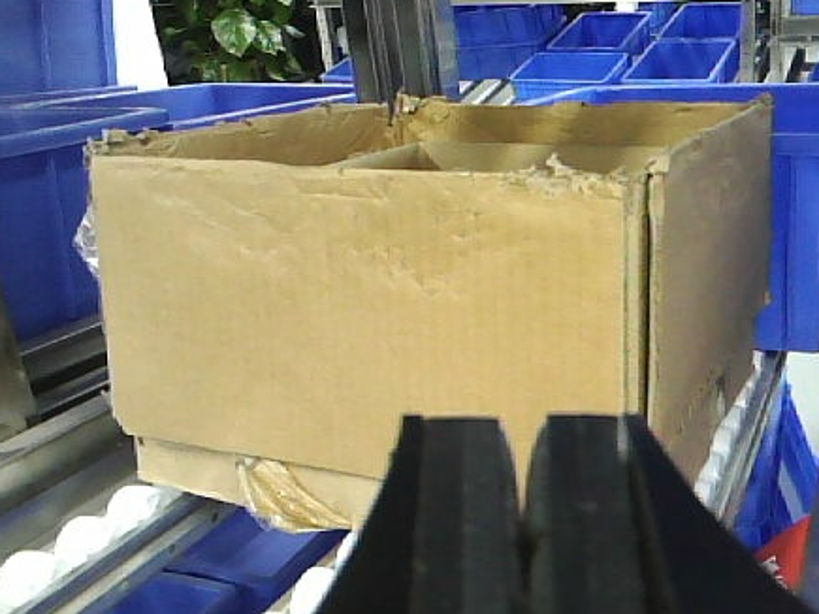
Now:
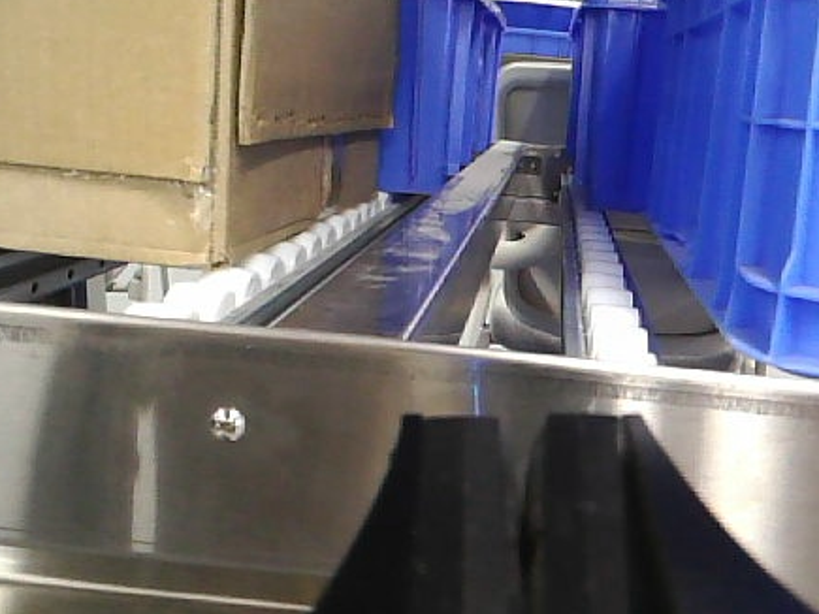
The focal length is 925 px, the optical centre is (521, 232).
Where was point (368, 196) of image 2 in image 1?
[743, 375]
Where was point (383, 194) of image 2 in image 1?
[759, 354]
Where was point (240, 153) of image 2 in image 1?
hidden
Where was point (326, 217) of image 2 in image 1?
[710, 440]
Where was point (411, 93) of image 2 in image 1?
[784, 255]
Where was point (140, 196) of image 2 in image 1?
hidden
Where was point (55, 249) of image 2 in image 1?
hidden
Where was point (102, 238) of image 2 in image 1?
hidden
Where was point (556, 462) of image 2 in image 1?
on the gripper
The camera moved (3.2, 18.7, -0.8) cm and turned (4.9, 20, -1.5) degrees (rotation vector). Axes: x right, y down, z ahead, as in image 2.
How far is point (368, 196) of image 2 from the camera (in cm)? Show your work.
Match in image 1: (743, 375)
Lens distortion: small
Corrected for the turn = (743, 375) rotated by (-4.9, -20, 1.5) degrees = (411, 456)
Shift in y = 456 - 196 = 260 px
Pixels from centre = 456 - 232 = 224 px
Depth = (focal length * move down - pixels from centre * move ahead) / shift = (925 * 18.7 - 224 * (-0.8)) / 260 = (17297.5 - (-179.2)) / 260 = 17476.7 / 260 = 67.2 cm
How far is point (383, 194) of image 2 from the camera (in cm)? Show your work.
Match in image 1: (759, 354)
Lens distortion: small
Corrected for the turn = (759, 354) rotated by (-4.9, -20, 1.5) degrees = (427, 434)
Shift in y = 434 - 194 = 240 px
Pixels from centre = 434 - 232 = 202 px
Depth = (focal length * move down - pixels from centre * move ahead) / shift = (925 * 18.7 - 202 * (-0.8)) / 240 = (17297.5 - (-161.6)) / 240 = 17459.1 / 240 = 72.7 cm
